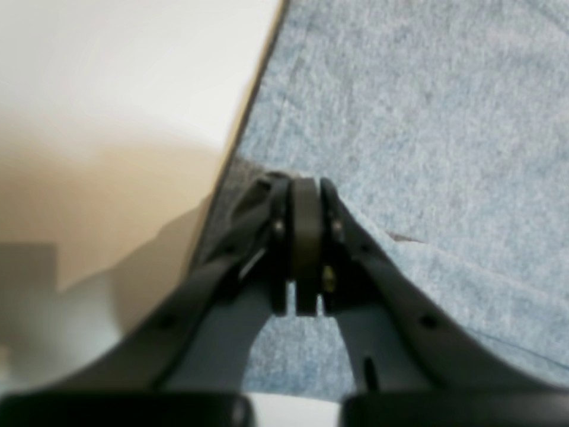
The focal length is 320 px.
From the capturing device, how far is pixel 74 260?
139 millimetres

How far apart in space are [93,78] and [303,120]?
0.098 m

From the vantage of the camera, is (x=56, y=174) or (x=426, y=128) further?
(x=426, y=128)

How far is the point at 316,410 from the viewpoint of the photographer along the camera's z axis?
0.560 ft

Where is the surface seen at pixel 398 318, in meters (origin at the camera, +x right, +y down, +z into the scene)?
(0.023, 0.021, 0.063)

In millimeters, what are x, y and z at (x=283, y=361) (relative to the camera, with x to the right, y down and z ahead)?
(0, 75, 163)

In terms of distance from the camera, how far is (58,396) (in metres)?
0.042

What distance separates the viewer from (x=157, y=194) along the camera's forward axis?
0.492 ft

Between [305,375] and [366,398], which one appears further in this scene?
[305,375]

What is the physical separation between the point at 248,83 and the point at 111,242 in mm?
100

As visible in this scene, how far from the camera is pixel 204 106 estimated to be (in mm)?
158

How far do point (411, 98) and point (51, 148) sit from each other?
187 mm

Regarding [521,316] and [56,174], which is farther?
[521,316]

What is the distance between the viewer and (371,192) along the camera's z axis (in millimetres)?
183

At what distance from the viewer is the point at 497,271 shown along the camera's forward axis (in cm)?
20.6

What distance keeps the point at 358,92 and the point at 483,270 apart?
13.9 centimetres

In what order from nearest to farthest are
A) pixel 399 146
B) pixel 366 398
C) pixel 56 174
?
pixel 366 398, pixel 56 174, pixel 399 146

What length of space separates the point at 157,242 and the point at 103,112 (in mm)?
61

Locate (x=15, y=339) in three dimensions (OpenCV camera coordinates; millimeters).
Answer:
(-108, 51, 133)

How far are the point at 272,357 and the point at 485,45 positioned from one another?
24.2cm

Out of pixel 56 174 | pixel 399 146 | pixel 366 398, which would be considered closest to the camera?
pixel 366 398

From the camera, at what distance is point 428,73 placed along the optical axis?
19.7 cm

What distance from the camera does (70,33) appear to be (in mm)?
143
